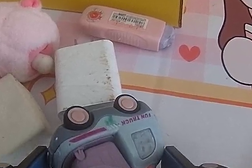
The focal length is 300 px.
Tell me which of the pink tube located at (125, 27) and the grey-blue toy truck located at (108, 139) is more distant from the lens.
The pink tube
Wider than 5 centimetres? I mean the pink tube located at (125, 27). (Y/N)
N
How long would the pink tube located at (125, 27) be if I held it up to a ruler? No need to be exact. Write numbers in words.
Seven centimetres
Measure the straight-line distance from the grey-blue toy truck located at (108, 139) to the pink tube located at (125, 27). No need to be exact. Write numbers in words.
Twelve centimetres
